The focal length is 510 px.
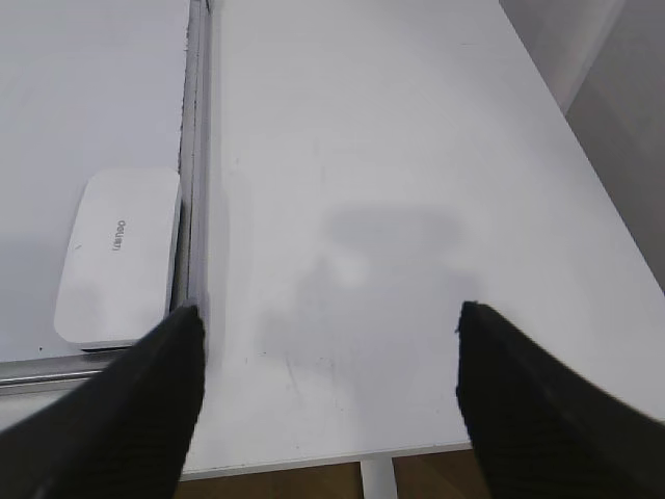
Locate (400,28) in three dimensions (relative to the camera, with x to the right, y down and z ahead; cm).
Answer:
(6.9, -21.2, 53.9)

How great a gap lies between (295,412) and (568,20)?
0.524 metres

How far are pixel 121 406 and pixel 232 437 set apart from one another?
0.235 meters

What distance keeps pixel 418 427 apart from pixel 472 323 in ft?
0.704

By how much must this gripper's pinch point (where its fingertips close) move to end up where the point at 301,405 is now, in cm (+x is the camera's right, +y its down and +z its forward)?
(-1.9, 7.9, 18.4)

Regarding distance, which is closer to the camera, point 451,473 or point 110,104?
point 451,473

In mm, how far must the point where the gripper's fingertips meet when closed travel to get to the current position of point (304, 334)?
216

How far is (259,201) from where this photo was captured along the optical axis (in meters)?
0.394

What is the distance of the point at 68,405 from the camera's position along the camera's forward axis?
0.079 meters

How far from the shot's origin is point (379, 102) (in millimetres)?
470

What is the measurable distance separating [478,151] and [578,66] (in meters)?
0.232

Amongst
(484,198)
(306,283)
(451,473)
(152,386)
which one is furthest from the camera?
(484,198)

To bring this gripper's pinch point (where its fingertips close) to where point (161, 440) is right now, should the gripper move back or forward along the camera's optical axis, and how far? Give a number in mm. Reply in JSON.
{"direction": "back", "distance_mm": 27}

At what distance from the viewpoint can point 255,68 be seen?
489mm

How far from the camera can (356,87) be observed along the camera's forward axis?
18.89 inches

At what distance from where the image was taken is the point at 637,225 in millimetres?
523

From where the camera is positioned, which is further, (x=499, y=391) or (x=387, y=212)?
(x=387, y=212)

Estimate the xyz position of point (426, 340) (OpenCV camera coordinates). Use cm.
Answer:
(6.0, 7.2, 33.3)

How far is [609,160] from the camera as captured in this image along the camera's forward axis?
547 millimetres

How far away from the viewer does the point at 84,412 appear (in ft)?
0.251

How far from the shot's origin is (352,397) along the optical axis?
309 mm

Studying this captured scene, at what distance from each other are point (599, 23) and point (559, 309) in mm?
349

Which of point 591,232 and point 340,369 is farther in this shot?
point 591,232

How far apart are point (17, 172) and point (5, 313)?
123 mm

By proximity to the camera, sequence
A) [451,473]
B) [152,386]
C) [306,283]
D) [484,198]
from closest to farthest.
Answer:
[152,386] < [451,473] < [306,283] < [484,198]

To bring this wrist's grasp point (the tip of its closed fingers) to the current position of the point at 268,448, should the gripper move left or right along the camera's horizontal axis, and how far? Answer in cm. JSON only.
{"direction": "left", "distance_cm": 3.6}

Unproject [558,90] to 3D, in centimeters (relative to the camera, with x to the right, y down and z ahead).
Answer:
(26.5, -16.6, 61.0)
